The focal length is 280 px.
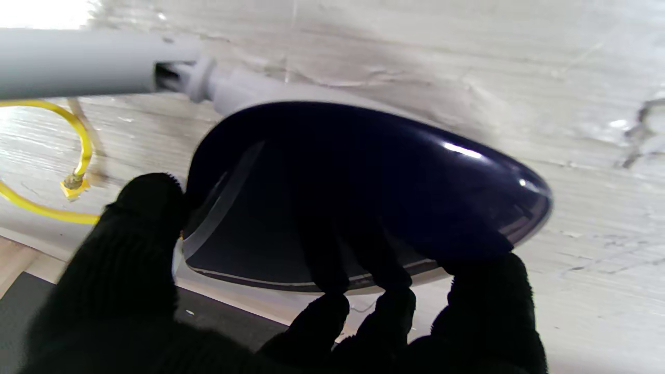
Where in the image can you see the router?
[363,192]

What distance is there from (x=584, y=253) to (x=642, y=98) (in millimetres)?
90

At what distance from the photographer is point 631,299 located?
0.158 meters

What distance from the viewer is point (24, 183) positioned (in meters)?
0.248

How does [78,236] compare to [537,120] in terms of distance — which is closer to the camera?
[537,120]

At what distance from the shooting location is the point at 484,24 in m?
0.070

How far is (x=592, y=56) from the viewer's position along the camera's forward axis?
6.9 cm

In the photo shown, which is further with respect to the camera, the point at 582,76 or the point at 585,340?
the point at 585,340

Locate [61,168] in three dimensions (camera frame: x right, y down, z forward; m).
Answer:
(-0.193, -0.015, 0.200)

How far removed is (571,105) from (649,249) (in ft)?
0.313

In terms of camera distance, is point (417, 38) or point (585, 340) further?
point (585, 340)

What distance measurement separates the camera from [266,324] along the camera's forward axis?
1.393 ft

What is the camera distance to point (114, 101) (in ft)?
0.416

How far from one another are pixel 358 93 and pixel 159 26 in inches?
2.69

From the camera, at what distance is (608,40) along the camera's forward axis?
66mm

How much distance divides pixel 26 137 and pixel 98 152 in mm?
55

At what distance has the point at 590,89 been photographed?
0.248ft

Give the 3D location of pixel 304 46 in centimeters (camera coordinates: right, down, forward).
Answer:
(-0.8, -4.3, 8.5)
